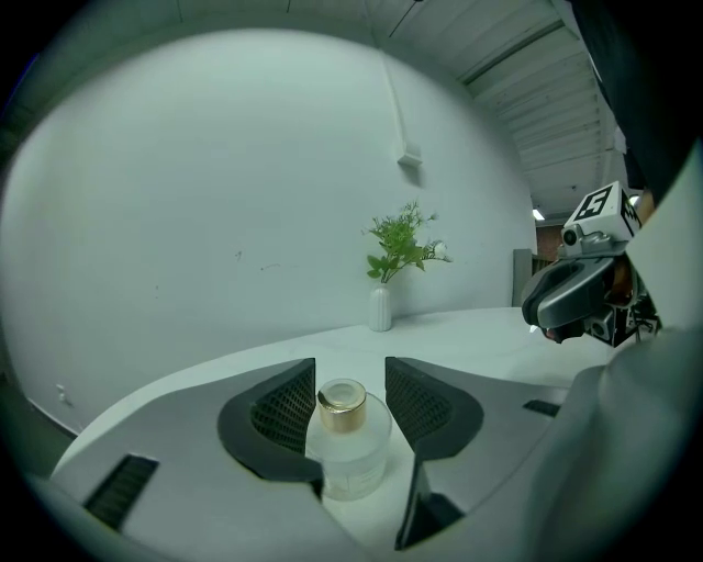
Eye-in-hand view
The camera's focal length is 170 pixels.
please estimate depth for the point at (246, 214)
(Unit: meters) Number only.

0.372

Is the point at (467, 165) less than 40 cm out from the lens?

no

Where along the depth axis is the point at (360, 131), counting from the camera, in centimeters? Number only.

47.3

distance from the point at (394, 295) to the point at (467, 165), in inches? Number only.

34.2

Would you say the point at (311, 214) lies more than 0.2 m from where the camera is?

yes

